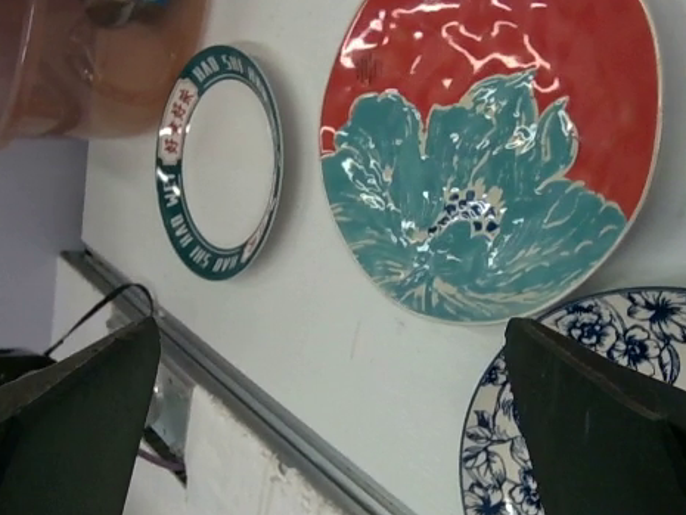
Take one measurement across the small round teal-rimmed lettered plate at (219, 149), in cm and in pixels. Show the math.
Real size ≈ 19.6 cm
Opposite edges: (219, 46), (219, 279)
Size in the image = 279 − 46 = 233 px
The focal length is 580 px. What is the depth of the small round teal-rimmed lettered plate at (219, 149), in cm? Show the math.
Depth = focal length × real size ÷ size in the image = 580 × 19.6 ÷ 233 = 48.8 cm
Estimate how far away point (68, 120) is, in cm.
52.4
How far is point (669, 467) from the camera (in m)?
0.077
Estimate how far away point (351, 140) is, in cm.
37.8
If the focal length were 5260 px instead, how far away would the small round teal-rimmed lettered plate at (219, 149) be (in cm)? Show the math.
Depth = focal length × real size ÷ size in the image = 5260 × 19.6 ÷ 233 = 442.5 cm
